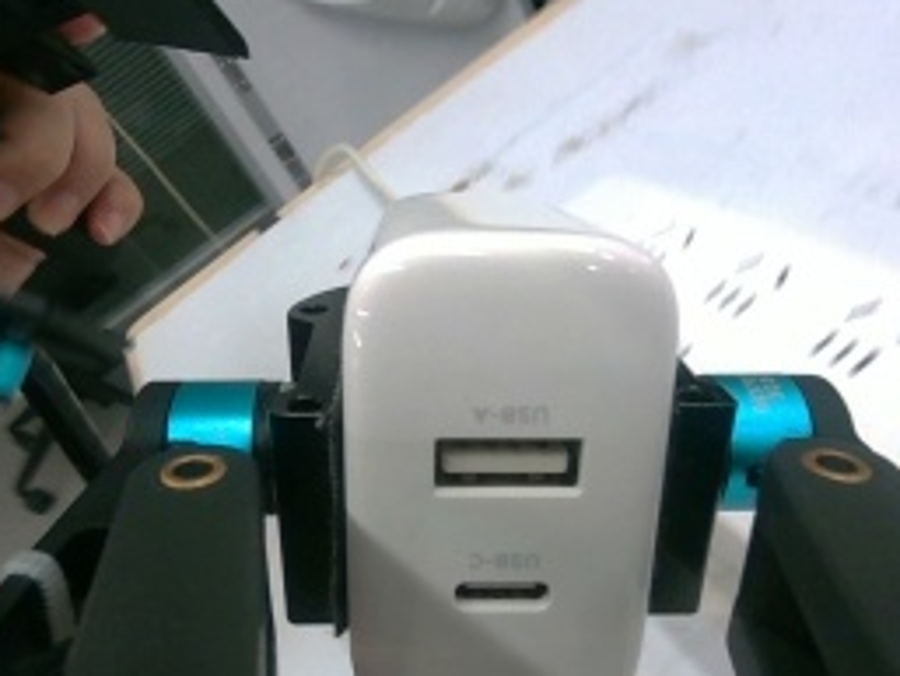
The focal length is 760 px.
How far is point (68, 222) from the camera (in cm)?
22.3
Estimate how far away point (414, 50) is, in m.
2.031
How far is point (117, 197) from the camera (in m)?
0.232
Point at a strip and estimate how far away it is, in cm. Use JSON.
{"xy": [894, 373], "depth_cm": 18.3}
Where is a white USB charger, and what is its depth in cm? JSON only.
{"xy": [513, 478], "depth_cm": 8.4}
